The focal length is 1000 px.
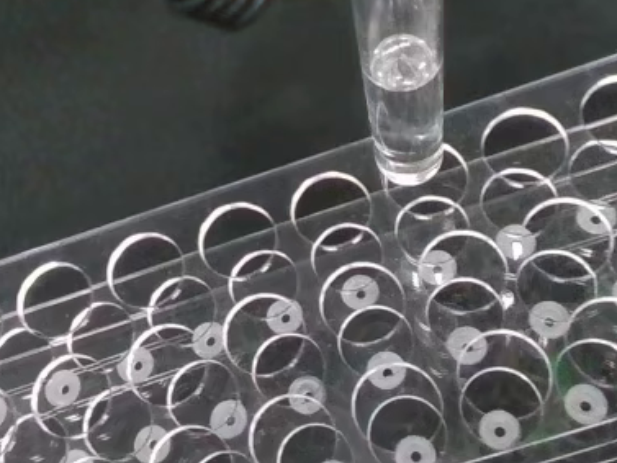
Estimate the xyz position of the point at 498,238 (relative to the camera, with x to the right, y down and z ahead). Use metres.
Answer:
(0.055, 0.002, 0.298)

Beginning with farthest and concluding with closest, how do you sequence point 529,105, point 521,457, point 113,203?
point 113,203
point 521,457
point 529,105

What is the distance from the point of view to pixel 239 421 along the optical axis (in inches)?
11.49

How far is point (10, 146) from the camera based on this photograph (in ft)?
1.123

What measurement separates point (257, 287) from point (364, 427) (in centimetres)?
5.0

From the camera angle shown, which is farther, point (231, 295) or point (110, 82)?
point (110, 82)

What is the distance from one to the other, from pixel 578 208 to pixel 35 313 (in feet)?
0.521

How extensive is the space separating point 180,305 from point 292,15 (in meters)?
0.113

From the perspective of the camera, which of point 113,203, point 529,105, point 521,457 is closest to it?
point 529,105

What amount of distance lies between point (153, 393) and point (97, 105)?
0.107 meters

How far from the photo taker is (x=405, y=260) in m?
0.298

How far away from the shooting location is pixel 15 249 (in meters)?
0.328

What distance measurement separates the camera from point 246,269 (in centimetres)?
29.9

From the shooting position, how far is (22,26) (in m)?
0.360

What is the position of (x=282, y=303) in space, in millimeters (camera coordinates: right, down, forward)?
(-8, 21, 298)

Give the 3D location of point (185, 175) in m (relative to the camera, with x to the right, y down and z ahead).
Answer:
(-0.041, -0.018, 0.328)

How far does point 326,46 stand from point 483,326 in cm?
11.0

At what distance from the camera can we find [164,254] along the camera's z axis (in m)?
0.286

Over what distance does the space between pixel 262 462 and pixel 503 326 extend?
0.257 ft

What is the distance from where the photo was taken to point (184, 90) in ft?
1.116

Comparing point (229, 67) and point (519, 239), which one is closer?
point (519, 239)

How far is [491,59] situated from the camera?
0.328 metres

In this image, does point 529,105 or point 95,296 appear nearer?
point 529,105
